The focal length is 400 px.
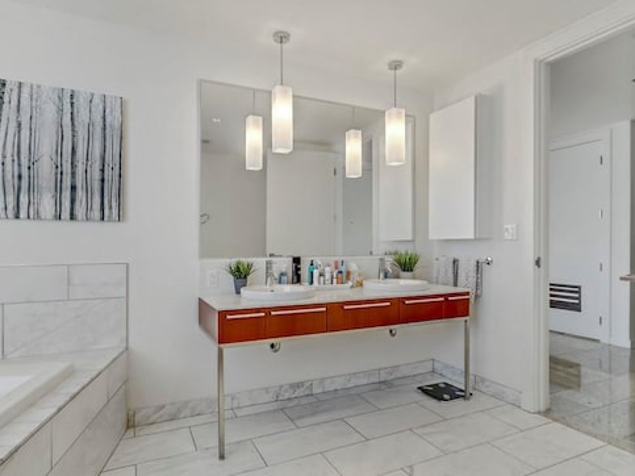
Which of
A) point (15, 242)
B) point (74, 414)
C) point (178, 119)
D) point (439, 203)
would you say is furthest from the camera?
point (439, 203)

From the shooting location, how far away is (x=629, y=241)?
3.96 meters

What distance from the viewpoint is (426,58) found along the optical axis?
2.75 m

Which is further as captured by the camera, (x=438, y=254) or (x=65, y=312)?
(x=438, y=254)

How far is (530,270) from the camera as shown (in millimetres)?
2545

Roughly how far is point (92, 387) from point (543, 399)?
2.60 metres

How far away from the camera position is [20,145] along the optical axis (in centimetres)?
209

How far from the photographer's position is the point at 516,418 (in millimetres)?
2418

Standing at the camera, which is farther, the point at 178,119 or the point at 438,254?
the point at 438,254

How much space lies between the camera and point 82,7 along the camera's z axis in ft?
7.07

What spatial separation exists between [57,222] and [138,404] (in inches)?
44.4

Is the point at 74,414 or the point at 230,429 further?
the point at 230,429

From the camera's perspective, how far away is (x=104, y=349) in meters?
2.22

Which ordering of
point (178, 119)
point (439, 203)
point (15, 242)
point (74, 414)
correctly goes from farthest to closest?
point (439, 203)
point (178, 119)
point (15, 242)
point (74, 414)

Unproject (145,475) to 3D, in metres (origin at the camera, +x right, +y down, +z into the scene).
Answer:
(-0.80, 1.10, 1.81)

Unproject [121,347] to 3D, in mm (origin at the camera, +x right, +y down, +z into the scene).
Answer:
(-1118, 629, 2254)

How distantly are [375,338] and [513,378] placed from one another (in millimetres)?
960

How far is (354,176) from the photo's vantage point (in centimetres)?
303

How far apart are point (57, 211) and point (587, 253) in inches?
190

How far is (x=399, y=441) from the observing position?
2.14m

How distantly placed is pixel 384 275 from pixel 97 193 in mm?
1977

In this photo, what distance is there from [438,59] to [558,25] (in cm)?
70

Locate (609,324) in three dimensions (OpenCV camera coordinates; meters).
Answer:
(3.01, 0.90, 4.14)
